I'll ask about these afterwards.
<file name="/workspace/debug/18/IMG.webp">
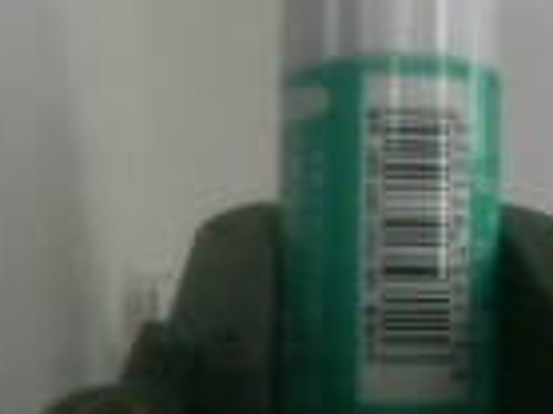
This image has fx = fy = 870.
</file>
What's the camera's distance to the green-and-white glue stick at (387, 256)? roughly 7.5 cm
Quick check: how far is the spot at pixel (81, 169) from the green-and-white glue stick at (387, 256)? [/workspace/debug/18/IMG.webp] roughly 9.6 cm
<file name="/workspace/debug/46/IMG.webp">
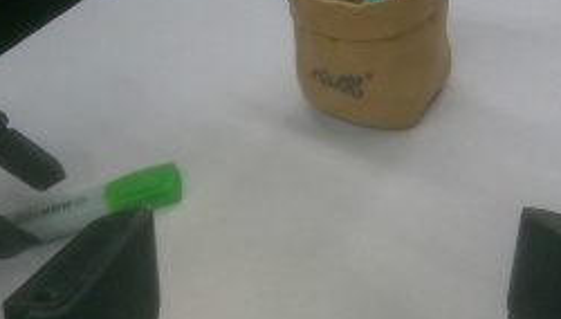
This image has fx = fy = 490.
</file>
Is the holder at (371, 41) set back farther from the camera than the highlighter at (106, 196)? nope
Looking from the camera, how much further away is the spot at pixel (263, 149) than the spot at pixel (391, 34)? roughly 6.1 cm
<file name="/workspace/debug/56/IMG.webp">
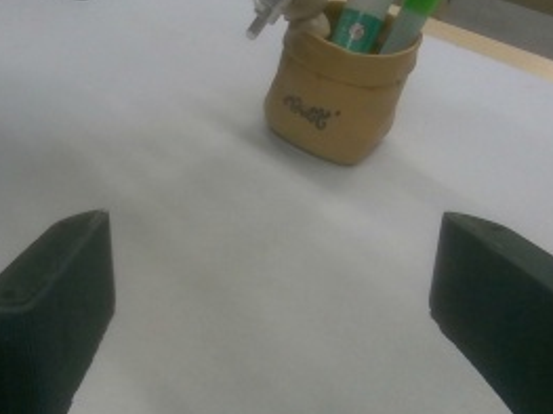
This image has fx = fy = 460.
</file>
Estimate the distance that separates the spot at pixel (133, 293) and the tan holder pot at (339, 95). roughly 15.6 cm
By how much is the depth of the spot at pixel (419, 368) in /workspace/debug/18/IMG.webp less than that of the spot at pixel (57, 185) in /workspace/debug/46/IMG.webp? 24.5 cm
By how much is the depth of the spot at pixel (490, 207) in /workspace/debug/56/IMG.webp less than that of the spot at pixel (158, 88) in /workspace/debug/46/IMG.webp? 8.0 cm
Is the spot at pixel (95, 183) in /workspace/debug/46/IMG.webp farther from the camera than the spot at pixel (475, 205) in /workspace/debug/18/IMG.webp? yep
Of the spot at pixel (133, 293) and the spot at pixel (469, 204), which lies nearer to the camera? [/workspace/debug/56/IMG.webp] the spot at pixel (133, 293)
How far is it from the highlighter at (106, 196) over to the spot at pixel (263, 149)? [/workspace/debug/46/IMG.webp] roughly 9.3 cm
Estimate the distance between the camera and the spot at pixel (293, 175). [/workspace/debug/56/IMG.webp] roughly 28.8 cm
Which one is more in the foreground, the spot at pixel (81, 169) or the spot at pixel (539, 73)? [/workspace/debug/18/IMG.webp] the spot at pixel (81, 169)
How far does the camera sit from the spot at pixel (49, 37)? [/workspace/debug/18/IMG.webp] roughly 16.2 cm
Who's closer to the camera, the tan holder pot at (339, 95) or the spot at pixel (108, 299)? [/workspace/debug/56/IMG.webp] the spot at pixel (108, 299)
